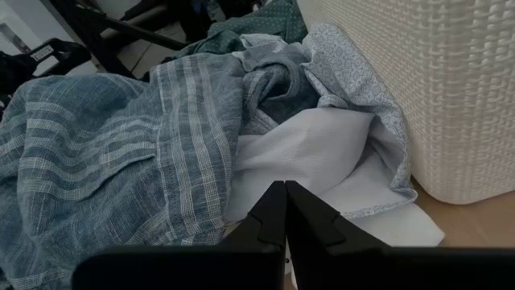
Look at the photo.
The teal cloth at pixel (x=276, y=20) is located 17in from the end effector's fingertips.
